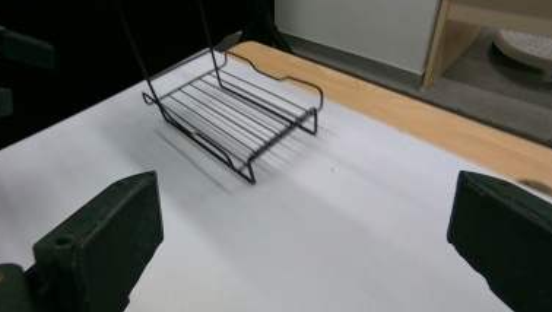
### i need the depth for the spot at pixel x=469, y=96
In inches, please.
55.0 inches

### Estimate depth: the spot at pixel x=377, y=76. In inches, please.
61.7 inches

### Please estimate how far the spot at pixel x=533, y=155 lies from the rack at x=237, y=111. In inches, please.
14.5 inches

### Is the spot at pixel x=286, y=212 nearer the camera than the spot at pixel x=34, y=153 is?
yes

